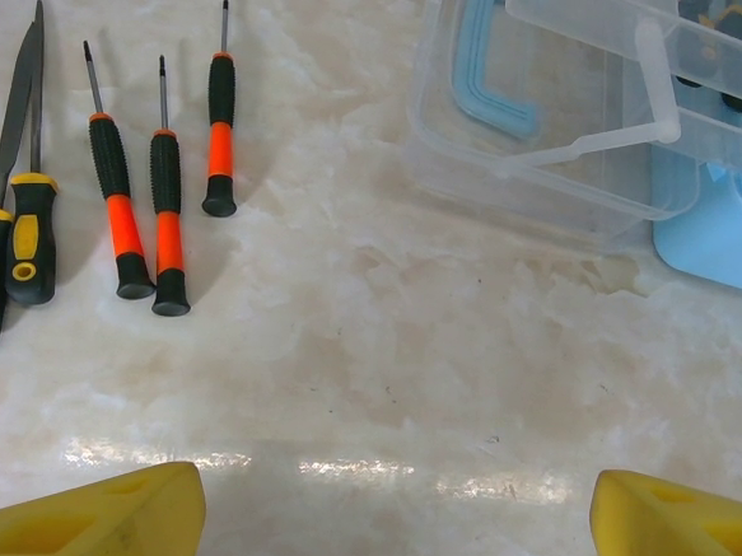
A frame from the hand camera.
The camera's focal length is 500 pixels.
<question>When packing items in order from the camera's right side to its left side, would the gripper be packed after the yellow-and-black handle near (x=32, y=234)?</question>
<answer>No</answer>
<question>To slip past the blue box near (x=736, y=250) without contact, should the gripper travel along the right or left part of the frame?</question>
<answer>Left</answer>
